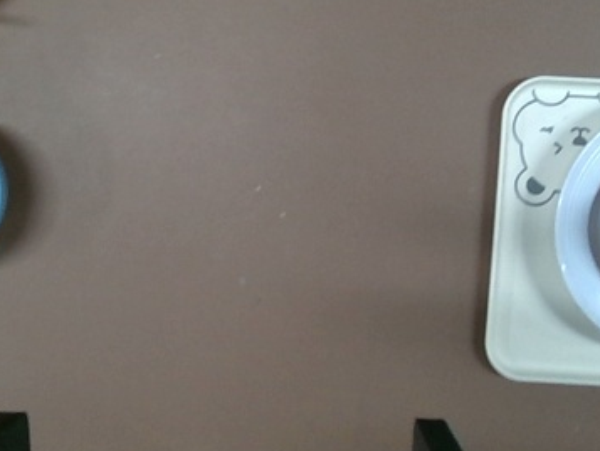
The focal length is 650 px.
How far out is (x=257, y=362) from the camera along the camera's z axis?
23.80 inches

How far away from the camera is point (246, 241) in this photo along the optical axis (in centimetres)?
59.4

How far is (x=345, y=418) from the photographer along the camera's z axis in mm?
608

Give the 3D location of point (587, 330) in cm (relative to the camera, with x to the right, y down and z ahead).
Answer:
(25.6, 9.4, 59.7)

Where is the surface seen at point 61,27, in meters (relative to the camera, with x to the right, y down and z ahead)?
(-0.219, -0.181, 0.580)

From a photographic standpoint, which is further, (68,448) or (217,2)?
(68,448)

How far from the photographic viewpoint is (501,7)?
1.878 feet

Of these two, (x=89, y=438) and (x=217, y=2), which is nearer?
(x=217, y=2)

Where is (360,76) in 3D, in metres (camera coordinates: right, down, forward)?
(0.053, -0.132, 0.579)

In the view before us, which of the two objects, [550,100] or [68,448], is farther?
[68,448]

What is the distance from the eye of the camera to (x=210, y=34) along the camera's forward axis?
1.896 feet

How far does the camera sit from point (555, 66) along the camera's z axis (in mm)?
577

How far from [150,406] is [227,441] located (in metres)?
0.080

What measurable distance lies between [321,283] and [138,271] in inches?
6.66

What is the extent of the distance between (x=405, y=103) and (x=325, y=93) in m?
0.072

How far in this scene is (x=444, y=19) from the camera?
57.4 centimetres

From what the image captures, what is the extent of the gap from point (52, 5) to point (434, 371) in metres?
0.482

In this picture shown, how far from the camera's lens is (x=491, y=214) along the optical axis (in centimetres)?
59.0

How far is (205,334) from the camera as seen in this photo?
1.977 ft

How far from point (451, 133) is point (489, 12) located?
0.110 metres

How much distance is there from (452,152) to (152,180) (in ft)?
0.892
